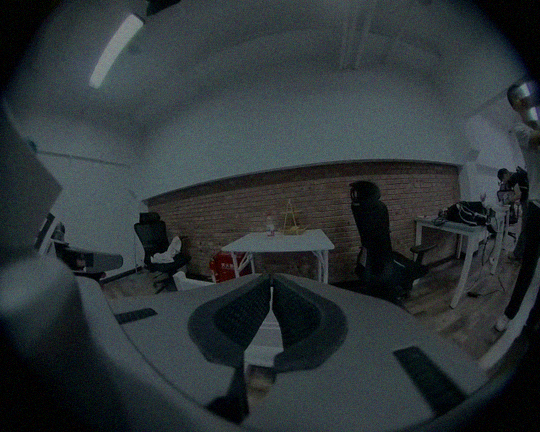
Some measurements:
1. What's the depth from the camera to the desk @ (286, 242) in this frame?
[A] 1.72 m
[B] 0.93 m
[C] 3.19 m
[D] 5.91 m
B
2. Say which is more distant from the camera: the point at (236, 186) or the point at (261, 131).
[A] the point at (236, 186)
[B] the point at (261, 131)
A
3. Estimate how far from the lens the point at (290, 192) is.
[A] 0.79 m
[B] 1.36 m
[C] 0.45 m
B
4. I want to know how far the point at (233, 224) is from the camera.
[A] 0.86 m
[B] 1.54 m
B
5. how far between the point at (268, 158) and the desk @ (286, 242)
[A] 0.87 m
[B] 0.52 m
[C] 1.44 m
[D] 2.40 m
A
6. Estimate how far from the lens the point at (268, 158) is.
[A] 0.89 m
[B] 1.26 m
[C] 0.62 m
B
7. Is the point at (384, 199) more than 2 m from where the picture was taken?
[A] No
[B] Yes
A
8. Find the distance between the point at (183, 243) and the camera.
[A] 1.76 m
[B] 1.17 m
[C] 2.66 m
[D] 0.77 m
A
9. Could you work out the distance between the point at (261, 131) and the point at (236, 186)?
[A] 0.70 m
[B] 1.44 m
A
